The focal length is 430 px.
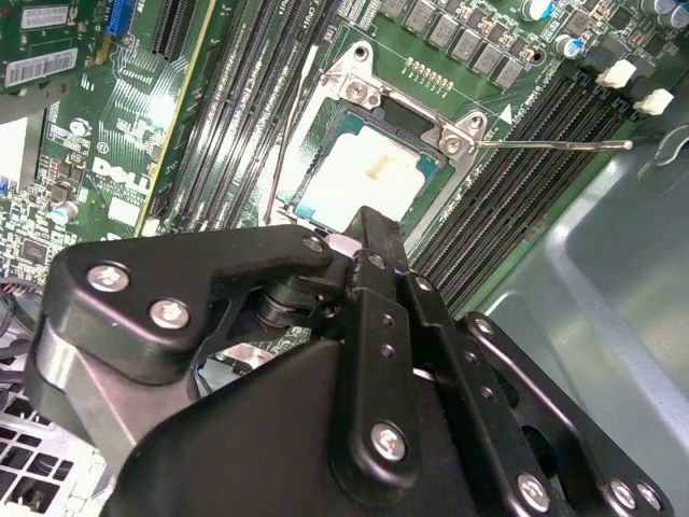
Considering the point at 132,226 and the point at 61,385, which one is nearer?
the point at 61,385

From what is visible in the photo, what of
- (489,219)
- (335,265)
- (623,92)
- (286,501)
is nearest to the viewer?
(286,501)

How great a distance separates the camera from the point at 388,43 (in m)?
0.166

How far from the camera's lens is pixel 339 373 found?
0.256ft

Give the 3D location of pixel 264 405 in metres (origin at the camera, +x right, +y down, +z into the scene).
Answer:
(-0.012, 0.023, 0.066)

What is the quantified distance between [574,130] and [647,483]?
14.2 cm

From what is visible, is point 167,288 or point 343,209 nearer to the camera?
point 167,288

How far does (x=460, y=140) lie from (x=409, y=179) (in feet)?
0.087

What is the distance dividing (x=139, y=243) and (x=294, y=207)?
4.87 inches

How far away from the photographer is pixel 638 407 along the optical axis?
0.137m

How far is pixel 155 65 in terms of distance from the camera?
0.171 metres

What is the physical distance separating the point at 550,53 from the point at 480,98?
0.100 feet

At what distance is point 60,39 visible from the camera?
13.1 cm

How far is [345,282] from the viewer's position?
112 mm

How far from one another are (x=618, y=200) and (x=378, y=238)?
11.7 cm

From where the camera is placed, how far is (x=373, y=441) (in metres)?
0.061

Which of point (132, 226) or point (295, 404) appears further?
point (132, 226)

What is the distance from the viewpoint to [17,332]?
0.241 m

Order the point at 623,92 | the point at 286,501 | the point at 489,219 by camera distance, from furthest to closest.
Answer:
the point at 489,219
the point at 623,92
the point at 286,501

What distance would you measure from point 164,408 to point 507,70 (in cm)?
16.6

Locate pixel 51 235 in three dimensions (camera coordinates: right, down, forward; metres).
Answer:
(-0.148, -0.011, 0.214)

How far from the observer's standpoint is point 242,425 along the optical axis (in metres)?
0.061

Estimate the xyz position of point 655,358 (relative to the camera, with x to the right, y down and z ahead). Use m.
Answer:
(0.103, 0.034, 0.139)
